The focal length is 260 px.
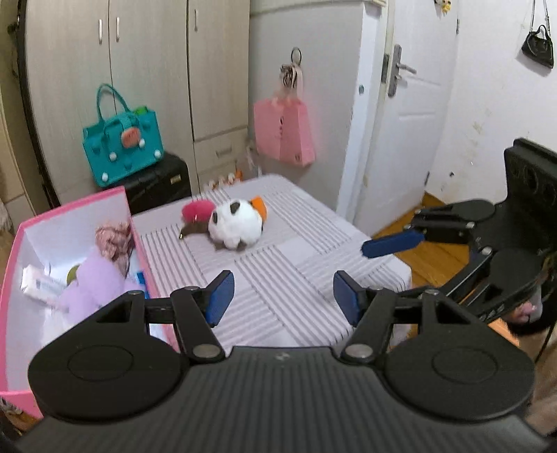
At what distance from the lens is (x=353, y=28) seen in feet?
2.329

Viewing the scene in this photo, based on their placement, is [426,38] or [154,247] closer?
[154,247]

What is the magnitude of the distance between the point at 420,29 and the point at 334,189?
0.853 meters

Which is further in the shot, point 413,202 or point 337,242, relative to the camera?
point 413,202

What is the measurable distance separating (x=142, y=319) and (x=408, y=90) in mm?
1229

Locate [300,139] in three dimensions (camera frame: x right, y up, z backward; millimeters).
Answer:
(81, 306, -1024)

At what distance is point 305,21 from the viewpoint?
0.849 metres

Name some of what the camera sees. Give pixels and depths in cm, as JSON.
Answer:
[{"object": "white door", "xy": [414, 105], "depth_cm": 104.6}, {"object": "lilac plush", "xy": [94, 282], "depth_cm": 25.8}, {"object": "wardrobe", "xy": [139, 70], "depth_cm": 81.7}, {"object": "counter", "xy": [306, 265], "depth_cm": 39.4}, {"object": "black case", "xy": [157, 181], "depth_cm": 89.8}]

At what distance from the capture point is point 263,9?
3.217ft

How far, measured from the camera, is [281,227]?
1.530 ft

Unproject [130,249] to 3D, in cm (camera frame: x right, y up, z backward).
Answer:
(-24.2, -5.5, -36.5)

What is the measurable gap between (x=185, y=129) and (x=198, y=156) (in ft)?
0.562

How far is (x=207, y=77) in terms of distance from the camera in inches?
41.79

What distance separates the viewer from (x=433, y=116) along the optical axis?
123.2 centimetres

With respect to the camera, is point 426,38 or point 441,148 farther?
point 441,148

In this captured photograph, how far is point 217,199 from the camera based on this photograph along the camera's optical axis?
528mm

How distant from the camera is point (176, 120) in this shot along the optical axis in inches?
41.89

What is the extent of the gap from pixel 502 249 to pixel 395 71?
37.30 inches
